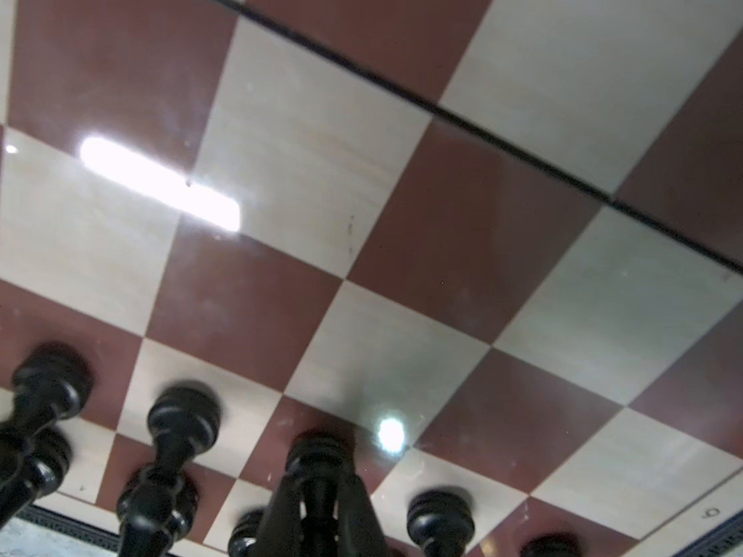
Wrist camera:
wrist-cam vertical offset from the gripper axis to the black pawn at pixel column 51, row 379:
2.2 cm up.
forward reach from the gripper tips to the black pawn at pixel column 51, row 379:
1.0 cm.
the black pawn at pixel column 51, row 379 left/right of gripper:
Left.
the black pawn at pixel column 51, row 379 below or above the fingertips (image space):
Above.
